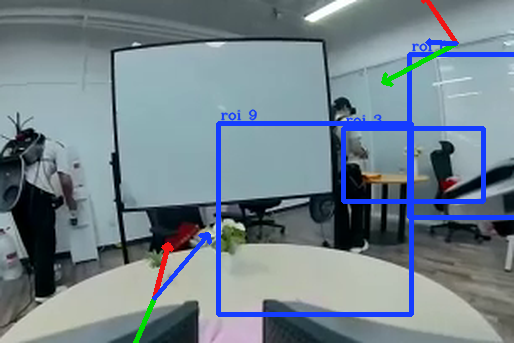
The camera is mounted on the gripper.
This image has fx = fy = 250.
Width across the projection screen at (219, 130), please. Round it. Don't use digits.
One hundred seventeen centimetres
